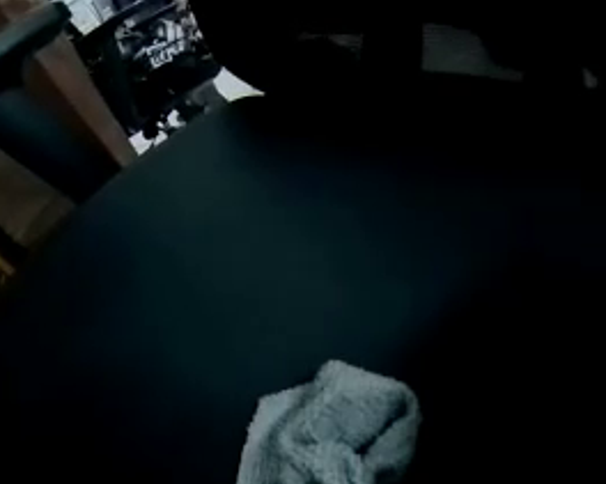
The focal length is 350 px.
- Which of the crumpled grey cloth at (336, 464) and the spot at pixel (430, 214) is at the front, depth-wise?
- the crumpled grey cloth at (336, 464)
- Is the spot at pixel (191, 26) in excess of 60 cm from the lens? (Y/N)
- Y
